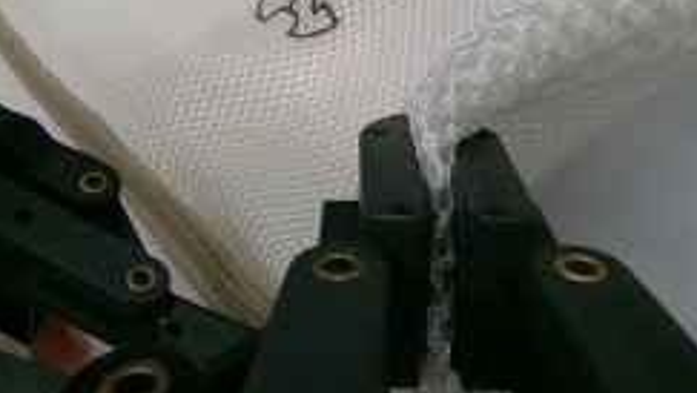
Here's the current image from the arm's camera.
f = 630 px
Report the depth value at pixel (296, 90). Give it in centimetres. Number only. 20.9
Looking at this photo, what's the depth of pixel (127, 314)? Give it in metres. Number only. 0.118
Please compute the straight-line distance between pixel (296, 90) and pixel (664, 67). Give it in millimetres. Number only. 117
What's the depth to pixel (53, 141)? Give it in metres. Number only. 0.128
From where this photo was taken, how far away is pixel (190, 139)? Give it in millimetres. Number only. 212
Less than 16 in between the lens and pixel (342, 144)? Yes
